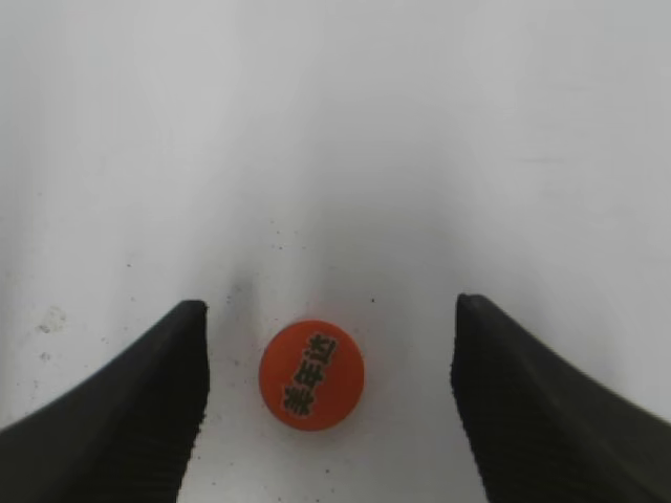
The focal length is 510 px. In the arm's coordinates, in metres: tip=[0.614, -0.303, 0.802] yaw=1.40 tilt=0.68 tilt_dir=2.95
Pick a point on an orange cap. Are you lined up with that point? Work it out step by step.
Orange cap: pixel (312, 373)
Spot straight below the gripper: (330, 344)
Error right in the image: about -0.005 m
Error up in the image: about -0.008 m
Image right, in the arm's axes = (cos(yaw), sin(yaw)) = (cos(1.40), sin(1.40)) = (0.170, 0.985)
Image up, in the arm's axes = (-sin(yaw), cos(yaw)) = (-0.985, 0.170)
Move = error right * image right + error up * image up = -0.005 * (0.170, 0.985) + (-0.008) * (-0.985, 0.170) = (0.007, -0.006) m
Goal = tip + move = (0.614, -0.303) + (0.007, -0.006) = (0.621, -0.309) m
Distance to move = sqrt(0.007^2 + (-0.006)^2) = 0.009 m
Lined up (within 0.02 m)? 0.009 < 0.02, so yes
